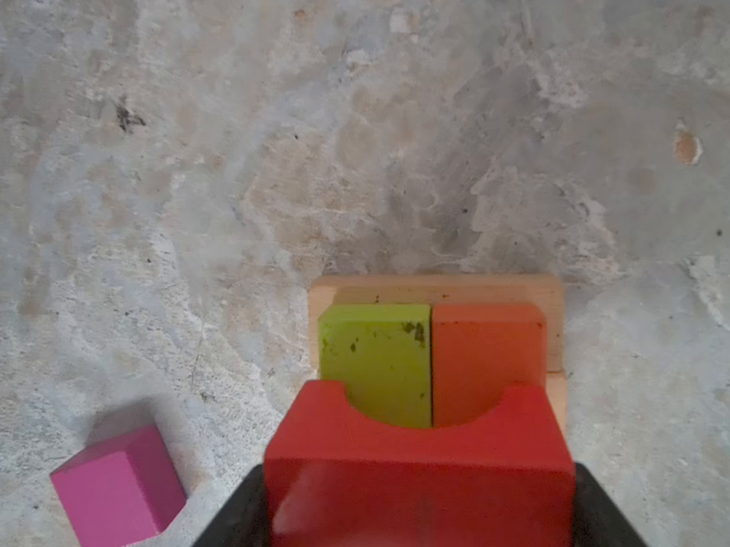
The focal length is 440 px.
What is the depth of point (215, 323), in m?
0.149
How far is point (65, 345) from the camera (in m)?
0.154
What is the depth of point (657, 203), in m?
0.135
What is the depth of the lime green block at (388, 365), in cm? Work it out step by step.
Actual span ≈ 3.0 cm
Opposite edges: (319, 366), (431, 365)
Span in pixels = √((431 − 319)² + (366 − 365)²) = 112 px
Depth = focal length × actual span ÷ span in pixels = 440 × 3.0 ÷ 112 = 11.8 cm
